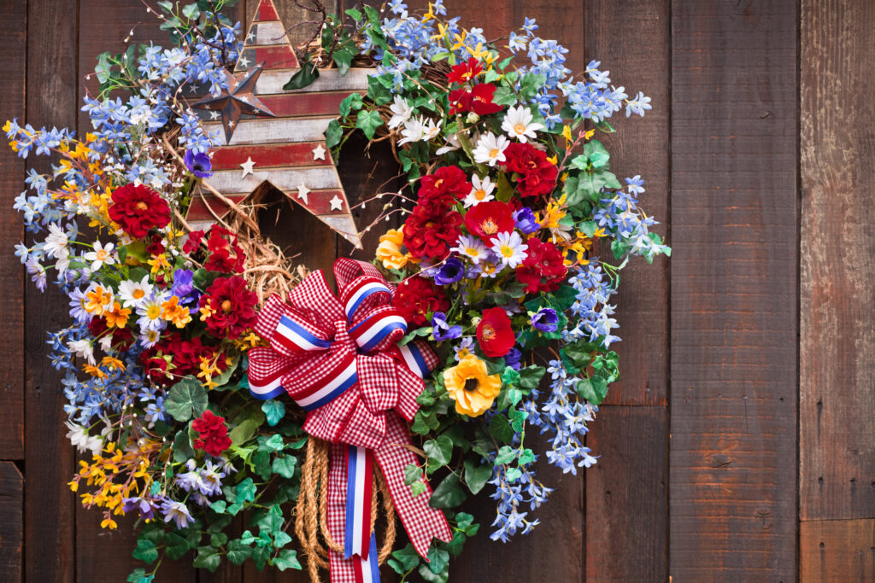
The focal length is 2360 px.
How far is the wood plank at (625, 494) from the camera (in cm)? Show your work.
Opposite edges: (626, 406), (625, 582)
Physical size ≈ 21.7 cm
Apparent size = √((626 - 625)² + (582 - 406)²) = 176 px
Distance = focal length · physical size / apparent size = 2360 · 21.7 / 176 = 291.0 cm
